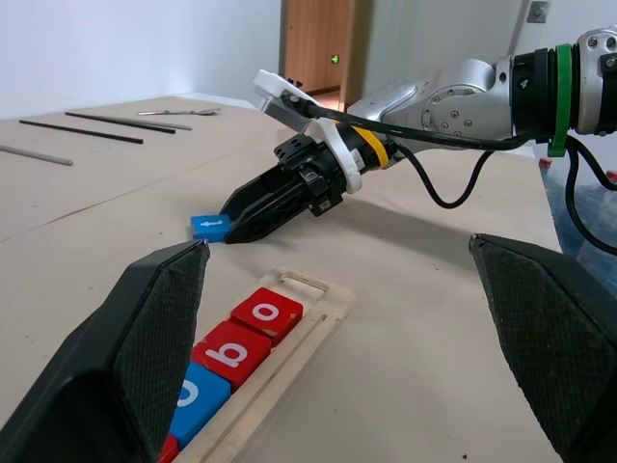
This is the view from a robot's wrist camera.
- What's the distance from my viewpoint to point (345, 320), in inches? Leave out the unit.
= 8.7
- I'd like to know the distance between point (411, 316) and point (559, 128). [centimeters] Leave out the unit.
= 16.2
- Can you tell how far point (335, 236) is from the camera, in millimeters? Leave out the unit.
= 309
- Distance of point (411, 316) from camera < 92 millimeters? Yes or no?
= no
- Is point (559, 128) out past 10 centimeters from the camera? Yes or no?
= yes
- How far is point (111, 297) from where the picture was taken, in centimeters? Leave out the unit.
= 6.8
